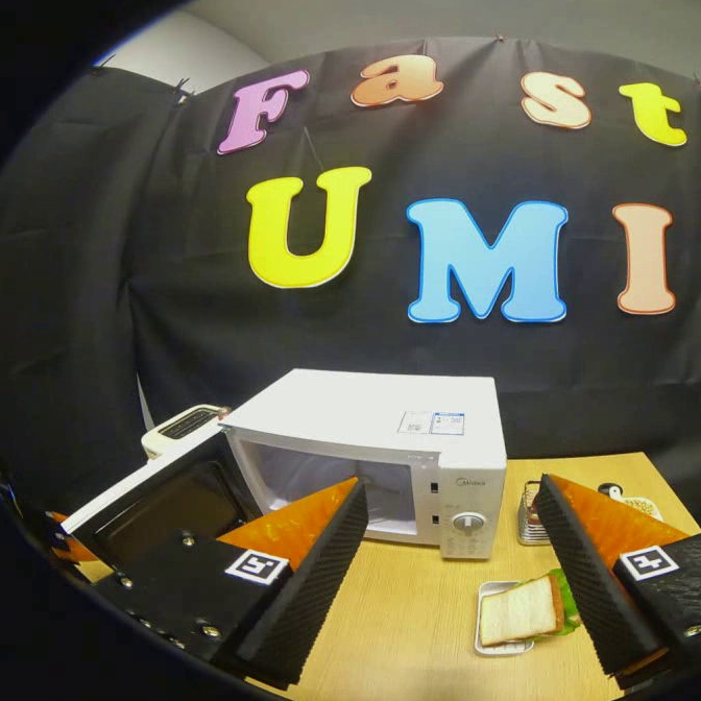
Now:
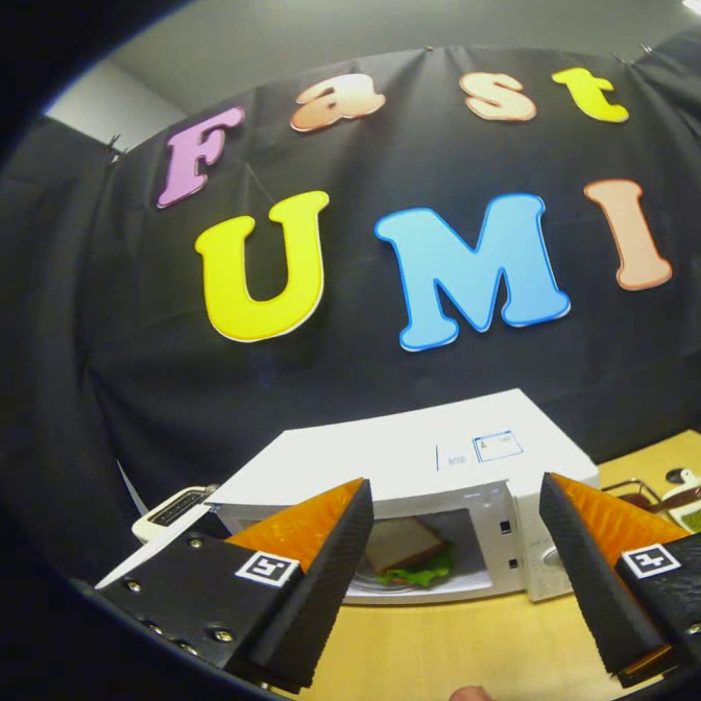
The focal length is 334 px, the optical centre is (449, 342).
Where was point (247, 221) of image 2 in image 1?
[296, 182]
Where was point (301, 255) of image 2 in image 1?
[339, 222]
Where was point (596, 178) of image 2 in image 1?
[629, 200]
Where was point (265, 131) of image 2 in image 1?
[326, 99]
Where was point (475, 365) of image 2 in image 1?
[467, 346]
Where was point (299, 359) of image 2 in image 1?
[320, 309]
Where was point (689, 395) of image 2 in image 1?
[652, 421]
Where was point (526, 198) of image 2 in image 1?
[552, 207]
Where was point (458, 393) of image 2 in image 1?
[444, 367]
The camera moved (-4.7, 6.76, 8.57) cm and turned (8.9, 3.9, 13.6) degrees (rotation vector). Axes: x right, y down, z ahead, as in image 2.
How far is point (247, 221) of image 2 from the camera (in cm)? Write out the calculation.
Match in image 1: (296, 182)
Lens distortion: too large to triangulate
Depth by eye ≈ 55.0 cm
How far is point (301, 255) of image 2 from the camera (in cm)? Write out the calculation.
Match in image 1: (339, 222)
Lens distortion: too large to triangulate
Depth by eye ≈ 56.4 cm
